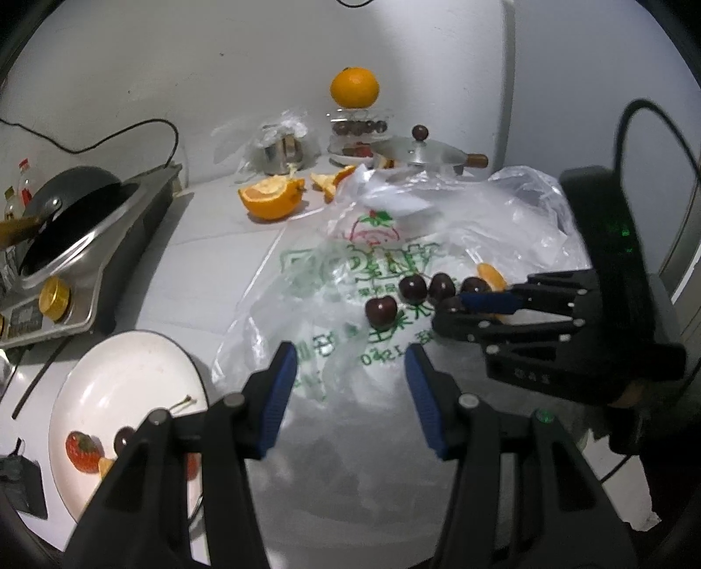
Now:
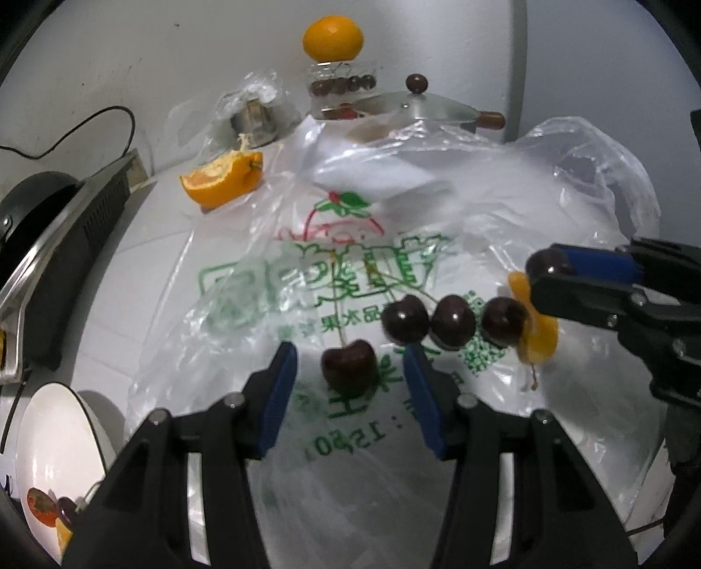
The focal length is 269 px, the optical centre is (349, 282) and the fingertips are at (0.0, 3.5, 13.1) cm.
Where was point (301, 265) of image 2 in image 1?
[345, 257]
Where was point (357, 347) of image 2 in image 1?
[387, 298]
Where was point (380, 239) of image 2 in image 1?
[396, 243]
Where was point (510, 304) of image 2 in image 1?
[479, 281]
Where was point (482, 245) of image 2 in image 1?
[461, 251]
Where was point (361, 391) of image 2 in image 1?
[387, 328]
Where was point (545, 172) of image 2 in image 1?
[504, 200]
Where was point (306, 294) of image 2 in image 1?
[348, 275]
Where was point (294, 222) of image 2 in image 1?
[346, 228]
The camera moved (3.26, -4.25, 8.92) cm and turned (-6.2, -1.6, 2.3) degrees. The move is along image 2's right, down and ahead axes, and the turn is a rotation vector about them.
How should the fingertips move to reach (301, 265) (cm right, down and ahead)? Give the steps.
In image 1: (345, 257)
Lens distortion: small
Corrected for the turn = (345, 257) rotated by (6.2, 1.6, -2.3) degrees = (351, 227)
Disparity in x = 351 - 301 = 50 px
Pixels from centre = 351 - 349 = 2 px
Depth = (focal length * move right - pixels from centre * move ahead) / disparity = (269 * 3.26 - 2 * 8.92) / 50 = (876.94 - 17.84) / 50 = 859.1 / 50 = 17.2 cm
Right of the camera = (x - centre x) * depth / focal length = (301 - 349) * 17.2 / 269 = -3.1 cm
Down from the camera = (y - centre y) * depth / focal length = (265 - 282) * 17.2 / 269 = -1.1 cm
From the fingertips = (right, down, depth) - fingertips = (-3.1, -1.1, 17.2) - (0.0, 3.5, 13.1) = (-3.1, -4.6, 4.1) cm
Between the fingers? no
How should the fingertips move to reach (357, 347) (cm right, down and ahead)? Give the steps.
In image 1: (387, 298)
Lens distortion: small
Corrected for the turn = (387, 298) rotated by (6.2, 1.6, -2.3) degrees = (395, 267)
Disparity in y = 267 - 347 = -80 px
Pixels from centre = 267 - 282 = -15 px
Depth = (focal length * move down - pixels from centre * move ahead) / disparity = (269 * (-4.25) - (-15) * 8.92) / (-80) = (-1143.25 - (-133.8)) / (-80) = -1009.45 / (-80) = 12.6 cm
Right of the camera = (x - centre x) * depth / focal length = (357 - 349) * 12.6 / 269 = 0.4 cm
Down from the camera = (y - centre y) * depth / focal length = (347 - 282) * 12.6 / 269 = 3.0 cm
From the fingertips = (right, down, depth) - fingertips = (0.4, 3.0, 12.6) - (0.0, 3.5, 13.1) = (0.4, -0.5, -0.5) cm
Between the fingers? yes
